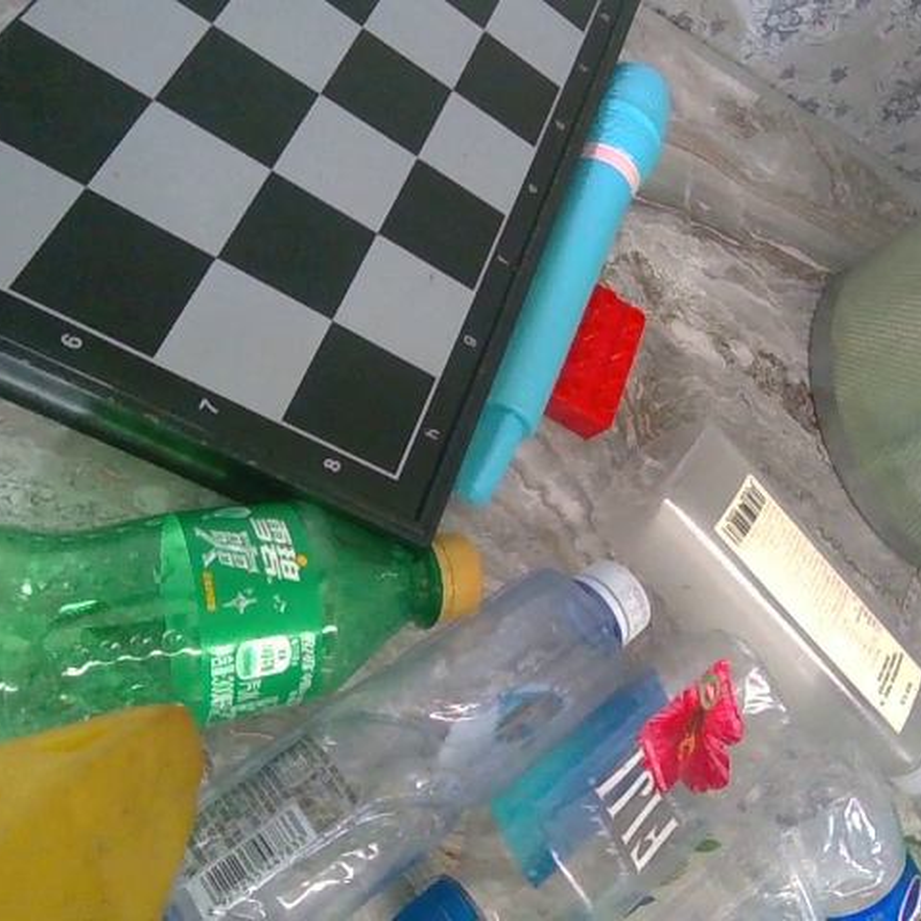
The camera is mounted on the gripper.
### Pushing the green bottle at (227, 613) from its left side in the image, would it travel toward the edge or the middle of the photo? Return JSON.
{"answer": "the middle"}

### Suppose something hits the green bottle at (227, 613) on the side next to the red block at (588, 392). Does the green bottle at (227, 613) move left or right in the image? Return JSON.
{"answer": "left"}

